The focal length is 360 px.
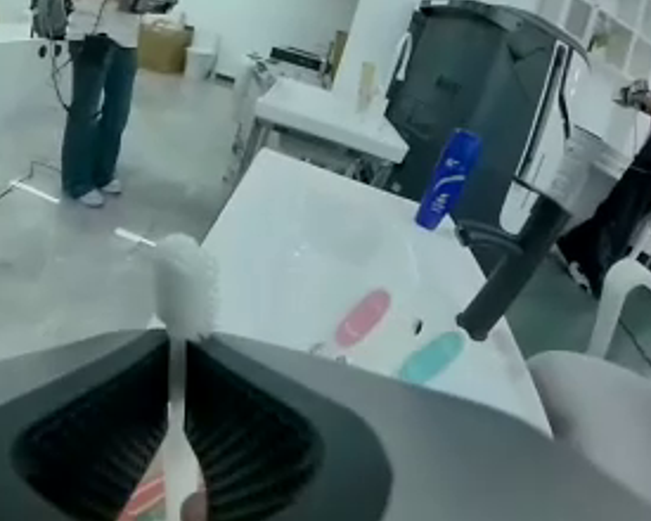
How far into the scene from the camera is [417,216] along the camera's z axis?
0.692 metres

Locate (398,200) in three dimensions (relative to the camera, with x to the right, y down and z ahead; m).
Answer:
(0.151, -0.117, 0.761)

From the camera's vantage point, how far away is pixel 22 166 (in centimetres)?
141.8

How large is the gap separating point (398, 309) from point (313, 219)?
0.189m

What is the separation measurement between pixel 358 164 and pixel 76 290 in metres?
1.106

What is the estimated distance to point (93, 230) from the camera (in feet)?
4.469

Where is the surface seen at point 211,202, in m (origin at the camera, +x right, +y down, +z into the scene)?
(-0.623, -0.312, 1.936)

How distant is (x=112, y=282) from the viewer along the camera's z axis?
1.217 meters

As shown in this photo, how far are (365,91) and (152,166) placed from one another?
54.18 inches

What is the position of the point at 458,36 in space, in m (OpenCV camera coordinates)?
(0.569, -0.799, 1.262)

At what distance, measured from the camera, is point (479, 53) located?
3.944 ft

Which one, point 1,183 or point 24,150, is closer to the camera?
point 1,183

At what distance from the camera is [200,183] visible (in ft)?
6.735

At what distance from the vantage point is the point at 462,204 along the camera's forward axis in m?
1.459

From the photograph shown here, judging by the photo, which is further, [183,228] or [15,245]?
[183,228]

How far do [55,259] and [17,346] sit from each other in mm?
433

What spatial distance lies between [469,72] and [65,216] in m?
1.798

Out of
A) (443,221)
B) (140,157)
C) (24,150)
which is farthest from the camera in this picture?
(140,157)

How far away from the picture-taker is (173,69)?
4.036 meters

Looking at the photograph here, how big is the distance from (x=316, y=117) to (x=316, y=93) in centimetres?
45.8

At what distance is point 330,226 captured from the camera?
57.6 centimetres

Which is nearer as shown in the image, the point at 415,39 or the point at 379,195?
the point at 379,195

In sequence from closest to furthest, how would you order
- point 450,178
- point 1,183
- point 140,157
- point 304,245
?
point 304,245
point 450,178
point 1,183
point 140,157
